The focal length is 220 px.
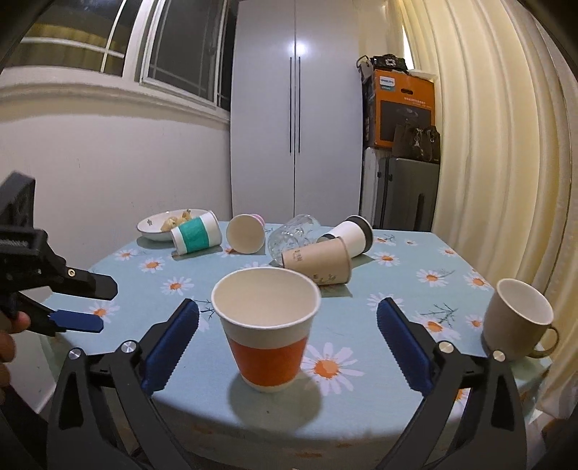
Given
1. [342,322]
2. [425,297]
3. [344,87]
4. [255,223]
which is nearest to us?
[342,322]

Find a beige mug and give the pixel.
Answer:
(518, 320)

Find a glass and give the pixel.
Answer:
[294,231]

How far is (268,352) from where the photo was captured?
0.428 ft

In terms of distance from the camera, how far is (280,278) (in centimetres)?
17.6

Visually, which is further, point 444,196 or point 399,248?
point 444,196

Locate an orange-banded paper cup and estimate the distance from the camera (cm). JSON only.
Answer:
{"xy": [266, 330], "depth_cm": 12.0}

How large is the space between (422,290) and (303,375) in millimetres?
234

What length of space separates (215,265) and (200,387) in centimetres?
24.1

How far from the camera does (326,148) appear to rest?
4.987 ft

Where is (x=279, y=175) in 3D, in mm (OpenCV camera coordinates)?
(-52, -492, 1639)

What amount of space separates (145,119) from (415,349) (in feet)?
3.54

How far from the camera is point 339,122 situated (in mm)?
1434

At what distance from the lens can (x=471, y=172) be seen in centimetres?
77.2

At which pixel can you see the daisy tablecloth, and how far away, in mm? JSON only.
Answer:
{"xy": [397, 274], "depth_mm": 343}

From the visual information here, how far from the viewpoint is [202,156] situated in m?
1.27

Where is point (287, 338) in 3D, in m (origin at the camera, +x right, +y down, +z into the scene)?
(0.001, 0.060, 0.128)

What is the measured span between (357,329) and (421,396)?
11.2cm

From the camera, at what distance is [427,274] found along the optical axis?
1.108ft

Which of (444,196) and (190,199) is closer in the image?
(444,196)

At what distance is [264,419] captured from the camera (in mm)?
133
